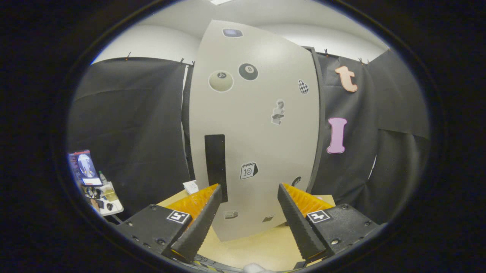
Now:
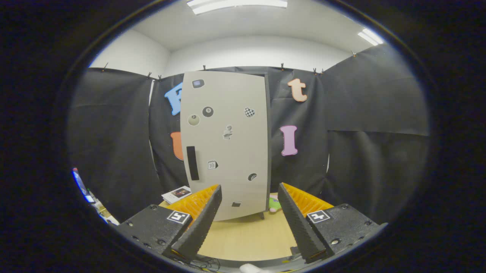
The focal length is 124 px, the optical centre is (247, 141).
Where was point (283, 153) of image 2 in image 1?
[328, 150]
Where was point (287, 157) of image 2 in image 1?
[332, 155]
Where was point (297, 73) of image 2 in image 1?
[343, 60]
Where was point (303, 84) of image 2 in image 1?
[352, 73]
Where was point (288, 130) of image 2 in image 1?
[337, 123]
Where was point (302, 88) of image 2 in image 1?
[351, 77]
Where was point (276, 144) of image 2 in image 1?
[323, 138]
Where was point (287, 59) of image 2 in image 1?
[329, 47]
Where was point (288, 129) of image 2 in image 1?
[337, 122]
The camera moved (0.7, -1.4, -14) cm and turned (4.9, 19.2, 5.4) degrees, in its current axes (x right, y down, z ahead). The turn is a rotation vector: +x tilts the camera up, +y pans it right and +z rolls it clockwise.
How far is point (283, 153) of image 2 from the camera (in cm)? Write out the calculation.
Match in image 1: (328, 150)
Lens distortion: too large to triangulate
Estimated depth ≈ 110.1 cm
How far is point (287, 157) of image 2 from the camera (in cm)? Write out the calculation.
Match in image 1: (332, 155)
Lens distortion: too large to triangulate
Estimated depth ≈ 111.5 cm
